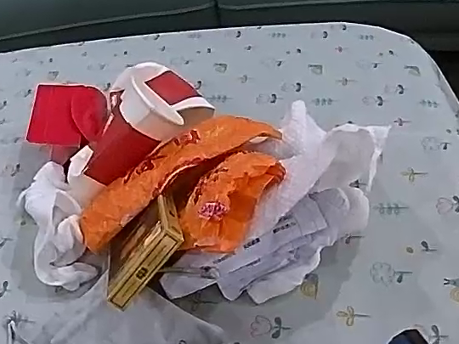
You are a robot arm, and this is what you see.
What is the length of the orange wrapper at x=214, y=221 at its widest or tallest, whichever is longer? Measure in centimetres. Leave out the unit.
6.6

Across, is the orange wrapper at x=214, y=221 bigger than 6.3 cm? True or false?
False.

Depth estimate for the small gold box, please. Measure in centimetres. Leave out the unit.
28.6

